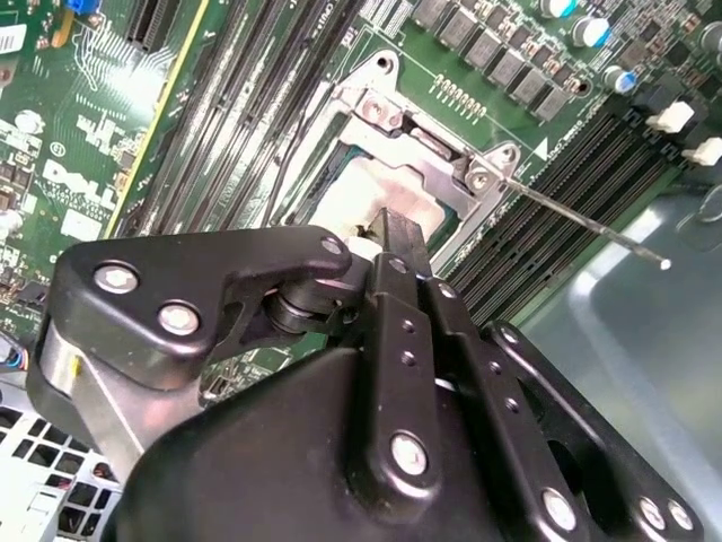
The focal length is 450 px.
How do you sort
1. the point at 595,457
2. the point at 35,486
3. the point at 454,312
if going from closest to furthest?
the point at 595,457 → the point at 454,312 → the point at 35,486

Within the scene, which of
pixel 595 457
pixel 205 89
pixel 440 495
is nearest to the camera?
pixel 440 495

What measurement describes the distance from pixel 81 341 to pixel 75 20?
0.398ft

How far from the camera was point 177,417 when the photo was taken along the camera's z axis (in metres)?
0.068

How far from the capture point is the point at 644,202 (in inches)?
6.94

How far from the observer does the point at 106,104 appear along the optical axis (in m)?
0.152

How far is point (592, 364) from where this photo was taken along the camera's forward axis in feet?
0.559

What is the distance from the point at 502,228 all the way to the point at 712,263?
7.1 cm

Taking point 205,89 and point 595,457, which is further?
point 205,89

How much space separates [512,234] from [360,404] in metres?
0.130

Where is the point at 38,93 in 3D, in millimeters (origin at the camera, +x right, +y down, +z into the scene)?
(-108, -59, 149)

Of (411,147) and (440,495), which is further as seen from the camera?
(411,147)

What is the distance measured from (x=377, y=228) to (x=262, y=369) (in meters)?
0.109

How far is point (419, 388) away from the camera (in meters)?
0.076

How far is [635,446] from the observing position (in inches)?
5.59

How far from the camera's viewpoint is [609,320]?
174 millimetres

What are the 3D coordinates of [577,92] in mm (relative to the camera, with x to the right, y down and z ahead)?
(75, -61, 153)

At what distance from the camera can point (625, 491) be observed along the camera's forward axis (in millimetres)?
81

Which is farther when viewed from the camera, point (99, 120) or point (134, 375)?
point (99, 120)

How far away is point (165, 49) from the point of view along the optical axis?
143mm

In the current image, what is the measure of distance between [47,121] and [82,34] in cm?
3.4

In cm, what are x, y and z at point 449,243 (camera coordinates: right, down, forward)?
(3.6, -1.0, 17.7)

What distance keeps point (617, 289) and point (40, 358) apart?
0.189 metres
